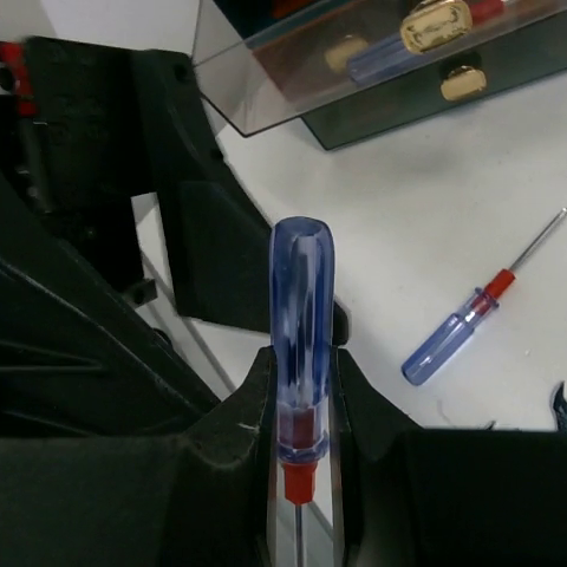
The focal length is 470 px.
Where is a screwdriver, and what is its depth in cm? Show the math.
Pixel: (461, 324)
Opposite edges: (408, 379), (561, 222)
Size in pixels = sqrt((561 - 408)^2 + (379 - 222)^2) = 219 px
True size: about 18.1 cm
Distance = focal length * true size / size in pixels = 470 * 18.1 / 219 = 38.8 cm
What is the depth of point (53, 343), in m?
0.11
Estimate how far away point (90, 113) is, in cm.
14.9
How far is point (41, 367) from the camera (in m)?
0.11
